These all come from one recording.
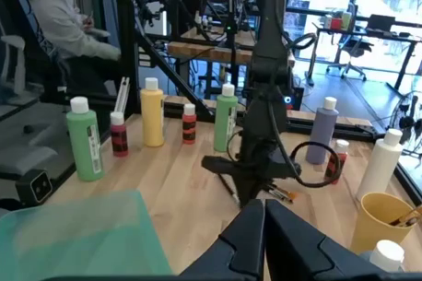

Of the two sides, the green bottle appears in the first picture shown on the left.
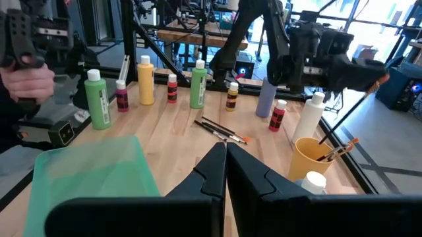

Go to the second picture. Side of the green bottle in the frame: left.
